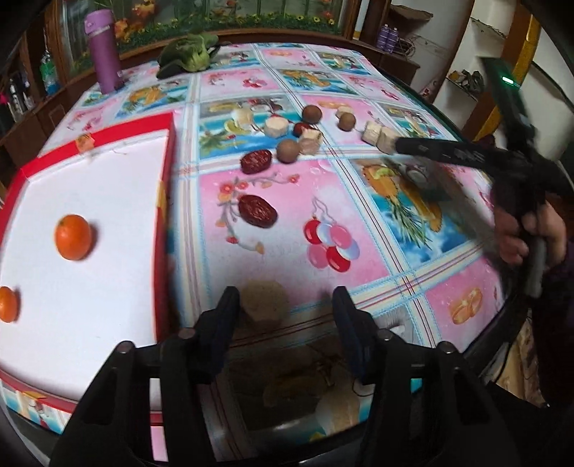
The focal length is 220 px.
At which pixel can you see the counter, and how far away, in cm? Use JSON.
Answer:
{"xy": [358, 223], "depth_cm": 16.4}

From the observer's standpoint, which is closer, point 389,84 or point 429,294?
point 429,294

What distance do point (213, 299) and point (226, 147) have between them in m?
0.14

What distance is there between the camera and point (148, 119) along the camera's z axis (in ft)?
0.57

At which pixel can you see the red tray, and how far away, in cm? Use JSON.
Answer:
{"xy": [161, 200], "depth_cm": 12.6}

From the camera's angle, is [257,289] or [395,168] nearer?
[257,289]

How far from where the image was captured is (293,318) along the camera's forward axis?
0.401ft

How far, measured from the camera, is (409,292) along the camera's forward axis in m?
0.14

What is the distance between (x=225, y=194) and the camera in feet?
0.54

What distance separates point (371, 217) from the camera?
0.17 meters

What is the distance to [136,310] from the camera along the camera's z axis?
0.350ft

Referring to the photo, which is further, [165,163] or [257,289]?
[165,163]

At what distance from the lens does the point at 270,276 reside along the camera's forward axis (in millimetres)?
135

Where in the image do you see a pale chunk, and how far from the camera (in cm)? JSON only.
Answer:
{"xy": [264, 304], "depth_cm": 11.6}

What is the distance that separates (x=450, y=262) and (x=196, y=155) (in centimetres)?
25.2

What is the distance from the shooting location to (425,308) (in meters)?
0.13

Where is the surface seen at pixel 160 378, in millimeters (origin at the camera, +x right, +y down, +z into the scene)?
(-39, 44, 50)

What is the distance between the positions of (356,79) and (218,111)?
0.33 metres

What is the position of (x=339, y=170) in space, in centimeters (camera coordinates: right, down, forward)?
(5.1, -6.2, 19.3)

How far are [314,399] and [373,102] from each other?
15.76 inches
